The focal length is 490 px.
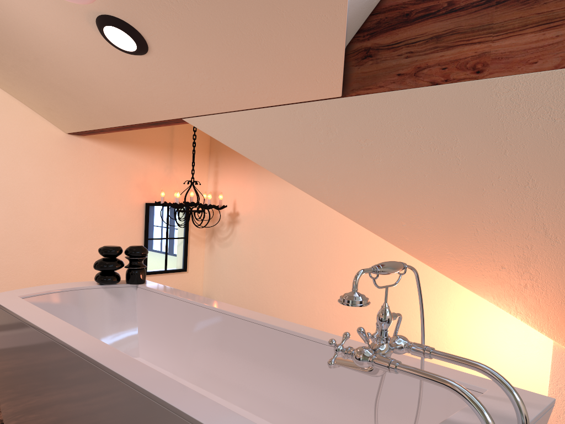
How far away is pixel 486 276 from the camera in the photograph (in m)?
2.07

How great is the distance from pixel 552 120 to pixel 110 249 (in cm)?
204

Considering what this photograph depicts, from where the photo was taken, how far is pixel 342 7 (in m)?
1.51

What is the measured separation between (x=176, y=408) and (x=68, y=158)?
3.07 metres

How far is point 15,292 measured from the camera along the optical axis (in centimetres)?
228

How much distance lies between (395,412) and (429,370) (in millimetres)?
191

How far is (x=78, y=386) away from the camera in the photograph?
153cm

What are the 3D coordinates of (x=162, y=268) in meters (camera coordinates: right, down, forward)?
(-1.08, 0.33, 4.41)

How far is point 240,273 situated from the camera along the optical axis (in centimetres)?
438

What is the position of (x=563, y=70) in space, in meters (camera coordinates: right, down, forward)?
(0.79, -0.45, 1.38)

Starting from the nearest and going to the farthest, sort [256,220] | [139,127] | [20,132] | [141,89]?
[141,89] < [139,127] < [20,132] < [256,220]

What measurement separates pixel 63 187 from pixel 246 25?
2519 mm

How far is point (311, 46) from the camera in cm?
172

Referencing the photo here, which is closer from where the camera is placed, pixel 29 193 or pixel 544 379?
pixel 544 379

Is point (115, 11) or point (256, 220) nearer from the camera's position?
point (115, 11)

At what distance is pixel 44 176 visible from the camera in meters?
3.61

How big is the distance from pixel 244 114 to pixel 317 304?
74.1 inches

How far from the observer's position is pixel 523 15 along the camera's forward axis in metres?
1.46

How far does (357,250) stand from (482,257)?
1.51 meters

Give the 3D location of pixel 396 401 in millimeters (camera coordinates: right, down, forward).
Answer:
(365, 541, 1557)

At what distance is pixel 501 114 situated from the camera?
5.13 feet

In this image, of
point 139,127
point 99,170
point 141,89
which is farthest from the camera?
point 99,170

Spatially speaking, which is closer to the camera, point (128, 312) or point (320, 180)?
point (320, 180)
